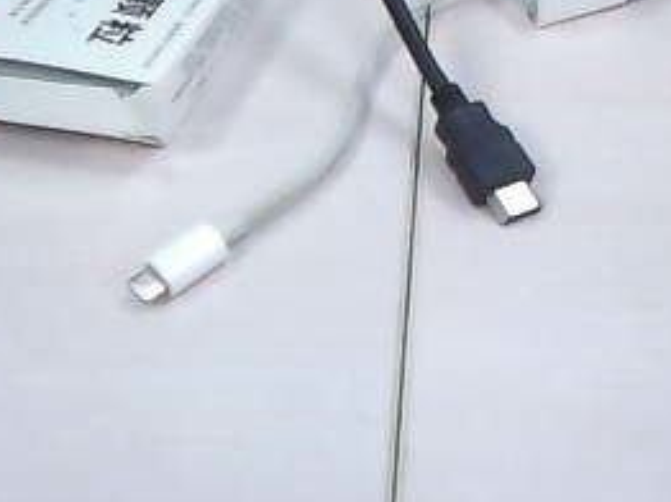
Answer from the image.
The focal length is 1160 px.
Q1. Estimate how far from the lens pixel (x=405, y=393) is.
A. 0.835 m
B. 0.278 m
C. 0.482 m
A1. B

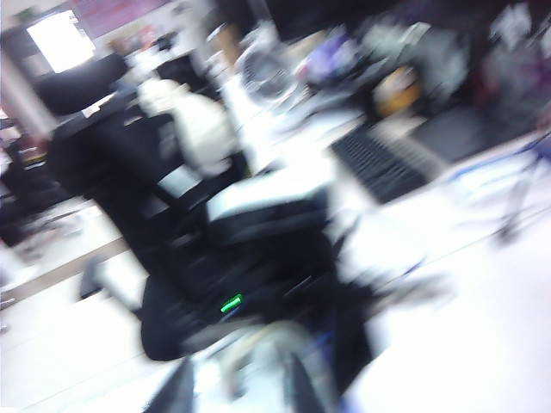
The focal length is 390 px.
Q2. Estimate how far from the lens pixel (x=89, y=188) is.
A. 1.825 m
B. 0.432 m
C. 0.888 m
A2. B

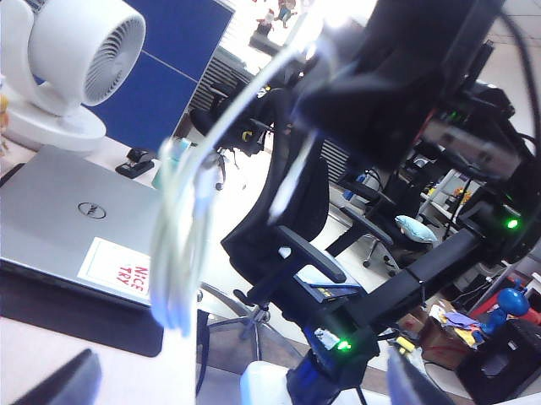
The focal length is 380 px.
Q3. Estimate how far from the lens pixel (x=243, y=369) is.
A. 1.526 m
B. 0.696 m
A3. A

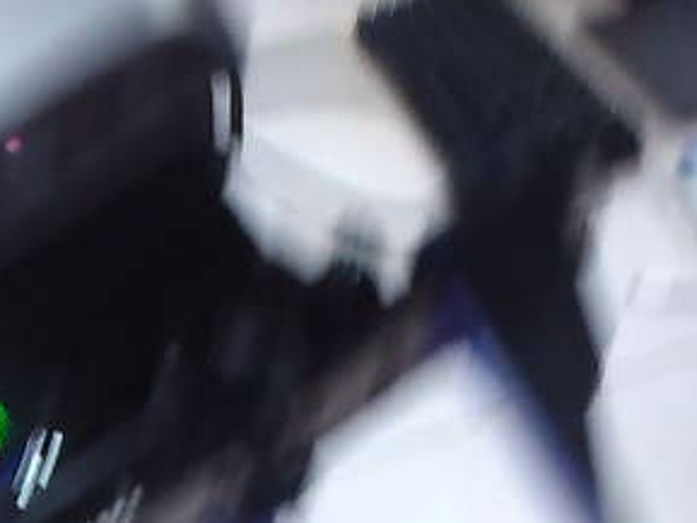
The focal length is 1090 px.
Q4. Estimate how far from the lens pixel (x=249, y=112) is.
A. 0.994 m
B. 1.964 m
A4. A

